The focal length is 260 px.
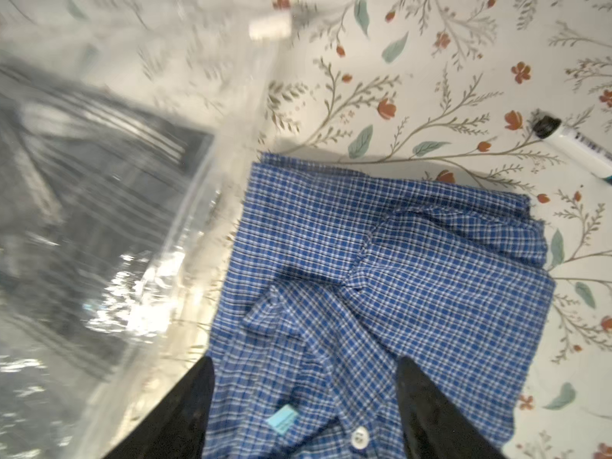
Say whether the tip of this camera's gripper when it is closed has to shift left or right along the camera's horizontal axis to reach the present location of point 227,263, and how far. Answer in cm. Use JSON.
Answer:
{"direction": "left", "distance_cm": 6.9}

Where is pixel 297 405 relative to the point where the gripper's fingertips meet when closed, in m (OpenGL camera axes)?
(-0.009, -0.068, -0.089)

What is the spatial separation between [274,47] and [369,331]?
23.7cm

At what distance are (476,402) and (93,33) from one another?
42.2 centimetres

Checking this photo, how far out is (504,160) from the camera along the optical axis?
0.709 ft

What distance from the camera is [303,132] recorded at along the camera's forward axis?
22.3cm

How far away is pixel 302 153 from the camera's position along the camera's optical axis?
0.728 feet

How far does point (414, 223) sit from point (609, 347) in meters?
0.194

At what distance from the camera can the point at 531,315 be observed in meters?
0.177

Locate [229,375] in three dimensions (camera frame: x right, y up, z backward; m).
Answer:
(-0.055, -0.098, -0.188)

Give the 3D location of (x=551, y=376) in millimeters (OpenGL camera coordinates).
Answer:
(199, -111, -205)

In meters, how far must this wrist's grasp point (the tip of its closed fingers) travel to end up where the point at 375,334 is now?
0.110

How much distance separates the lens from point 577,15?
0.221 metres

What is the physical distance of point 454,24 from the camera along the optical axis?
22.4cm

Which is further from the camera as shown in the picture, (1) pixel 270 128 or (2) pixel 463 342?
(1) pixel 270 128

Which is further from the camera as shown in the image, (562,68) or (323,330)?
(562,68)

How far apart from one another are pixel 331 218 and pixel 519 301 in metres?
0.142

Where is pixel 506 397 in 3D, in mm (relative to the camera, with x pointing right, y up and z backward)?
(142, -111, -180)

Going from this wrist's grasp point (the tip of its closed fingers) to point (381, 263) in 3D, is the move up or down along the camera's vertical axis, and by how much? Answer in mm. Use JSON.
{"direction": "up", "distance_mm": 27}

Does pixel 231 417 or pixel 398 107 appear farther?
pixel 398 107

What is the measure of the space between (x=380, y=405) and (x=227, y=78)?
274 mm

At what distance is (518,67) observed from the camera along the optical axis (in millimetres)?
220

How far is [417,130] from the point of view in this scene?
0.220 m

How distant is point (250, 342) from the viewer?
0.627 ft

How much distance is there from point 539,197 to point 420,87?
133mm
